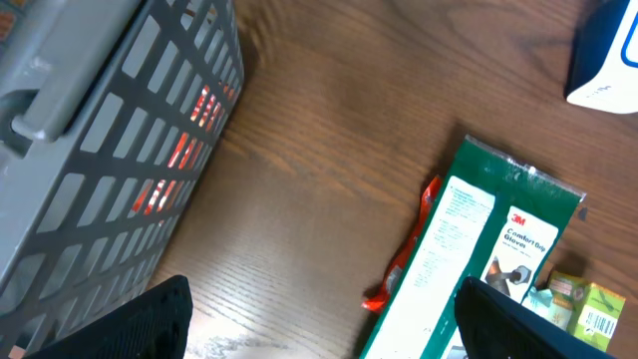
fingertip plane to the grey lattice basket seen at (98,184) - 6 centimetres
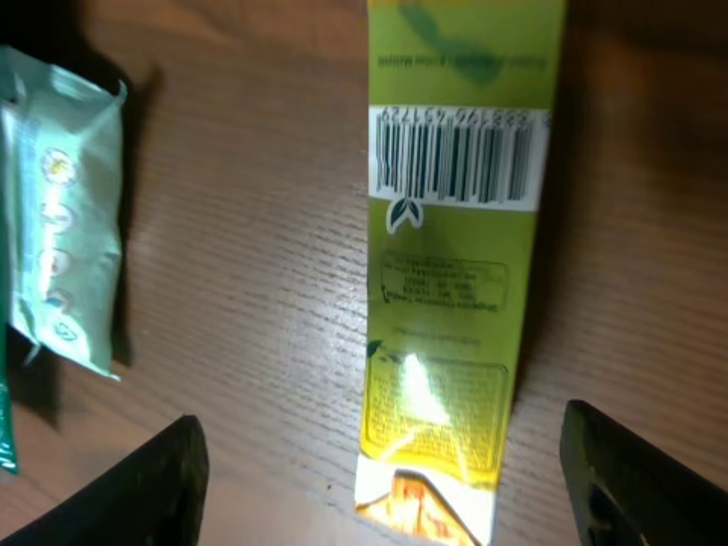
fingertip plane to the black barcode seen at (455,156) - 5 centimetres
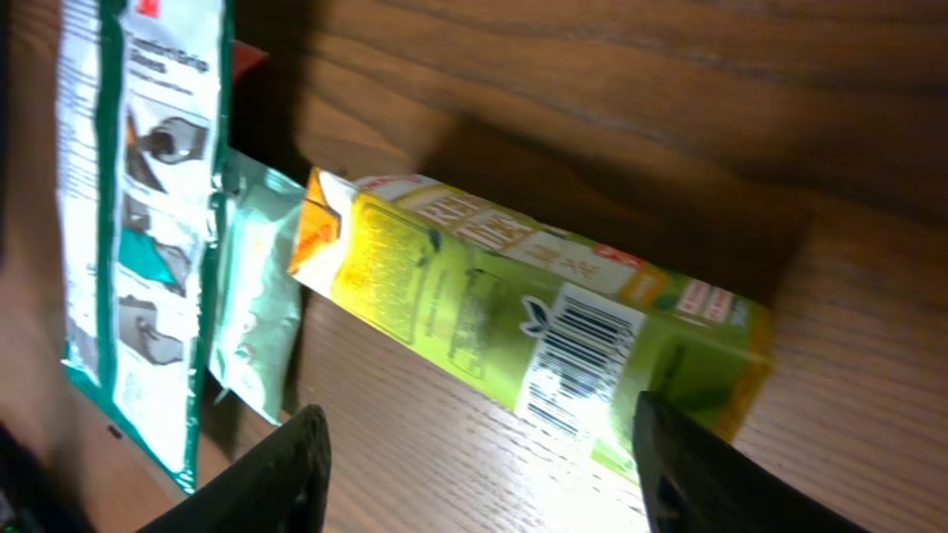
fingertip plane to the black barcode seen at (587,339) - 2 centimetres
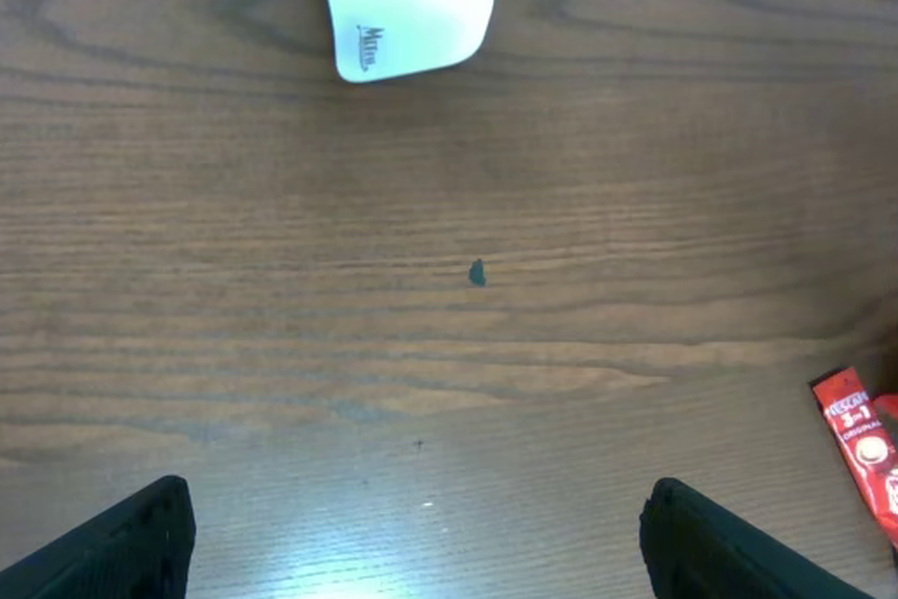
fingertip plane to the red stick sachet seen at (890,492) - 20 centimetres
